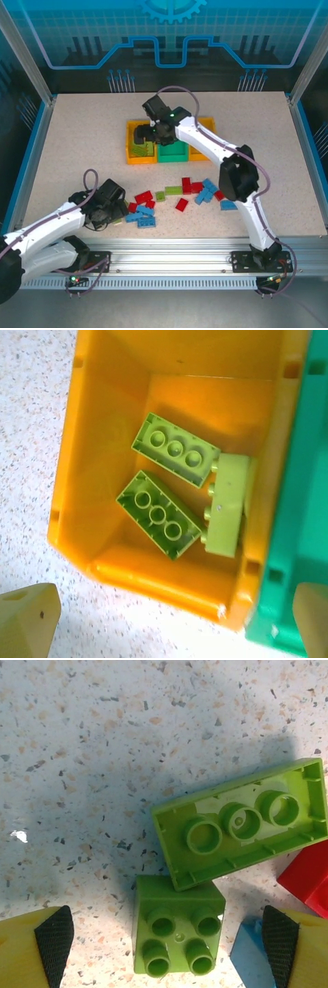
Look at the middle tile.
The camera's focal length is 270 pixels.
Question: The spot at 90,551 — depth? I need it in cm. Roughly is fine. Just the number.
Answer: 19

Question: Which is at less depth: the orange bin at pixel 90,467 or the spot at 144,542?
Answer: orange bin at pixel 90,467

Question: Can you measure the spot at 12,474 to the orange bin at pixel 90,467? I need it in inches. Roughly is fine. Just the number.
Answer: 6

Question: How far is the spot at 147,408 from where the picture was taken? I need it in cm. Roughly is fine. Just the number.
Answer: 22

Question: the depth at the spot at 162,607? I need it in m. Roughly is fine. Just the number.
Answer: 0.22

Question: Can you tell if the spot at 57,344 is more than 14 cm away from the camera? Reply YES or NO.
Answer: YES

